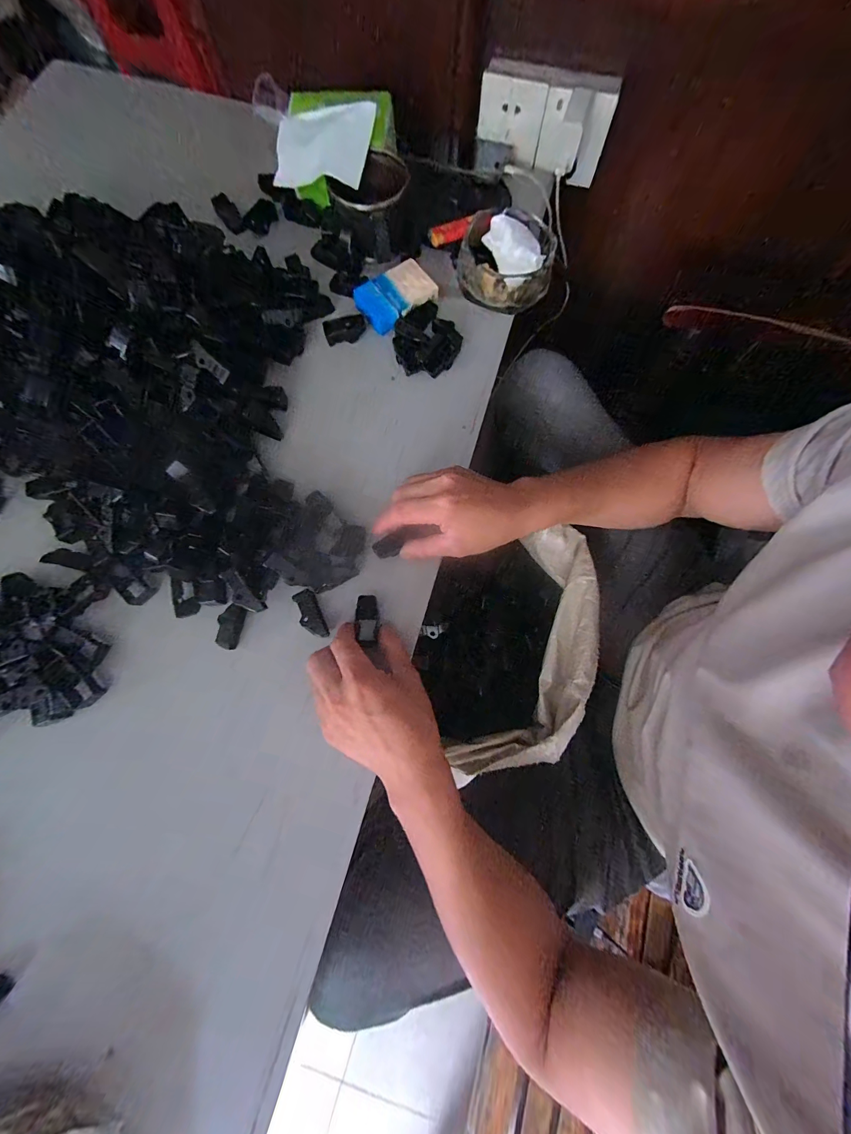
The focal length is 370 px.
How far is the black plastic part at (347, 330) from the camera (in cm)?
44.4
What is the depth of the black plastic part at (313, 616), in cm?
35.7
